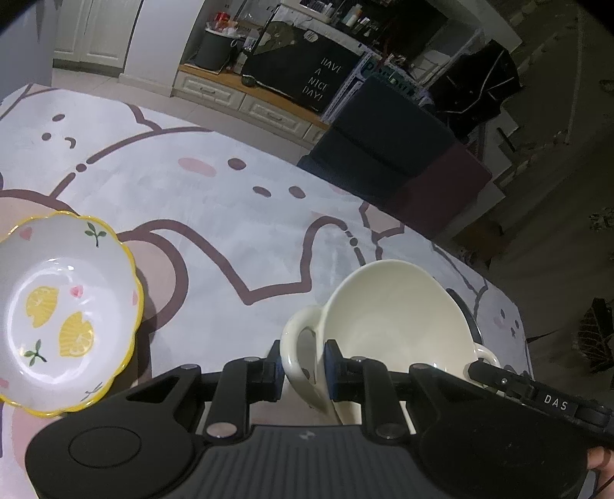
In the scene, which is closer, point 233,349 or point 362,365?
point 362,365

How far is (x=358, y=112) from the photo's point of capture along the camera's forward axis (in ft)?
2.775

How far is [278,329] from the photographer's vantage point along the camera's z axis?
0.262 metres

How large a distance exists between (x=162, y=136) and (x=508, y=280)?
3088 millimetres

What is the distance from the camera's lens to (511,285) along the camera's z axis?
2350 millimetres

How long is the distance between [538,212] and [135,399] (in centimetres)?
337.6

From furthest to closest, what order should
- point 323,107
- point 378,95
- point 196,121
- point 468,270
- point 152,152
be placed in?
point 323,107
point 196,121
point 378,95
point 468,270
point 152,152

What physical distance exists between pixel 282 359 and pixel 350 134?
98.3 centimetres

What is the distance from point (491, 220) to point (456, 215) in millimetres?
887

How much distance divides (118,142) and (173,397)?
0.338 metres

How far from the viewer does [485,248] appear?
2530 millimetres

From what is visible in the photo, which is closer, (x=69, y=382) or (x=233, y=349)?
(x=69, y=382)

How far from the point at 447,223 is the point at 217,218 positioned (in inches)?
87.84

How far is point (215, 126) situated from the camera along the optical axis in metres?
1.541

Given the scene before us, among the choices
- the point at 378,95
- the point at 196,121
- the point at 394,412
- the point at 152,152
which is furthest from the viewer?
the point at 196,121

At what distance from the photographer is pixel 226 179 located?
320mm

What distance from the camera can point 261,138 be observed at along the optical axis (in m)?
1.693

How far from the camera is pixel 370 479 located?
45 mm

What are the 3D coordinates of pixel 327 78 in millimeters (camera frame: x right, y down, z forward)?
(132, -1273, 1483)

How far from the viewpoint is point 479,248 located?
2530 millimetres

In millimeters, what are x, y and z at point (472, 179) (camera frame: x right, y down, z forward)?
(1180, -718, 1692)

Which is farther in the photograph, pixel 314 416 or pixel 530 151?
pixel 530 151

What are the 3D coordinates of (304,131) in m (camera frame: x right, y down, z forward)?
(-0.011, -1.019, 1.771)
